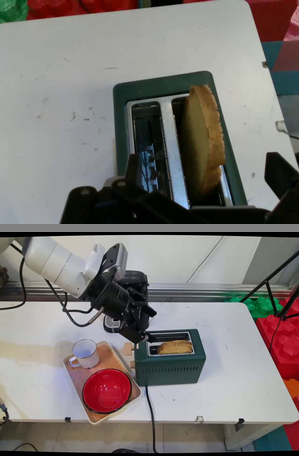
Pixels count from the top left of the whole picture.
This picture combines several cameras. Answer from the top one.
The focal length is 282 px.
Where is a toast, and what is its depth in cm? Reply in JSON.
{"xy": [203, 135], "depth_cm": 26.6}
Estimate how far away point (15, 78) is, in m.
0.584
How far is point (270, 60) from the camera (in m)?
0.972
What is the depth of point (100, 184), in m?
0.452
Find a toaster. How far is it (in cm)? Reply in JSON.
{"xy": [155, 88], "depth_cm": 34.0}
